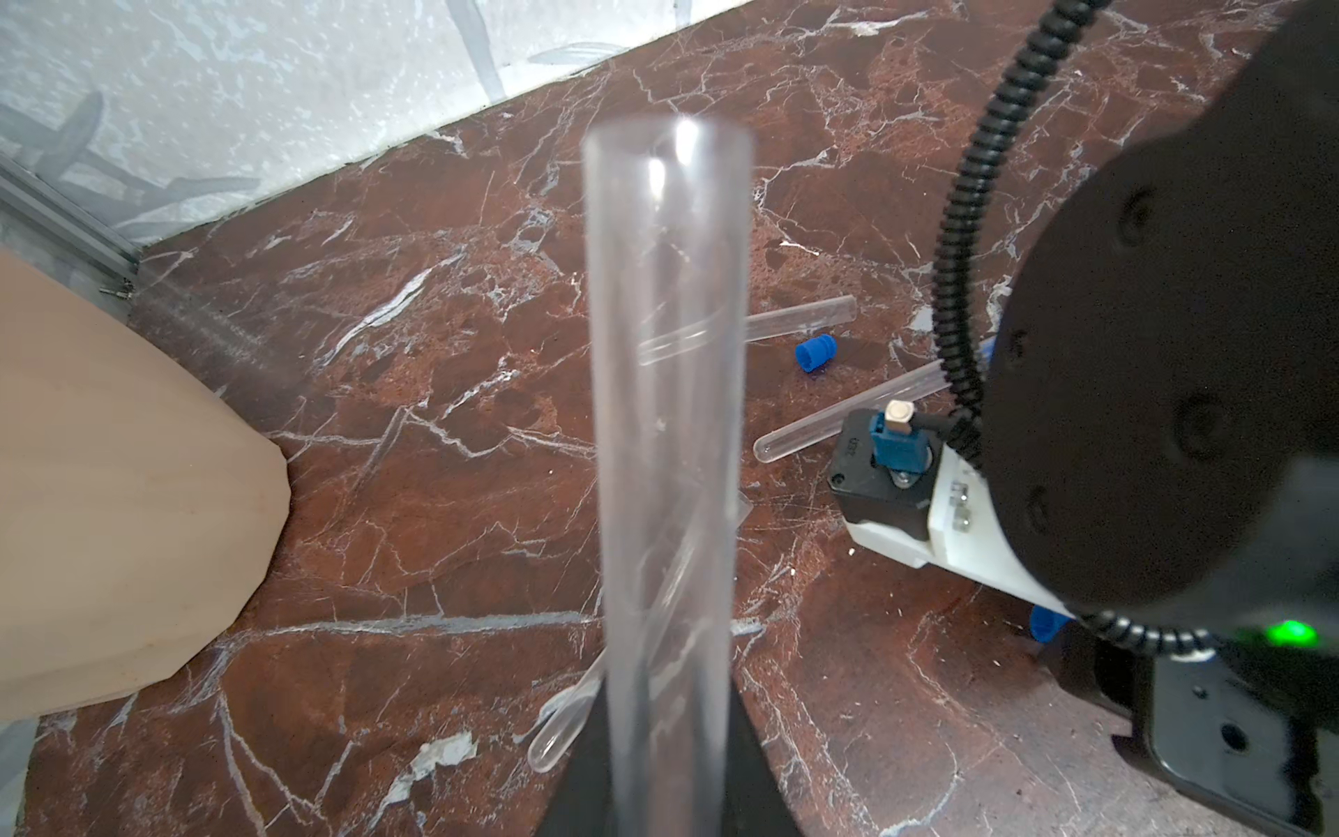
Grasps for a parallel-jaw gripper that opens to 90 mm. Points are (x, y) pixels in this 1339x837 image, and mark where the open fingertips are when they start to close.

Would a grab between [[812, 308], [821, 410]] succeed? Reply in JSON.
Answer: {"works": false, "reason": "blocked"}

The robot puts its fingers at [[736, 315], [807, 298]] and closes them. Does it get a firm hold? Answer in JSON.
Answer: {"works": false, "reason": "misses"}

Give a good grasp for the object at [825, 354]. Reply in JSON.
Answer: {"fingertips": [[767, 383], [865, 331]]}

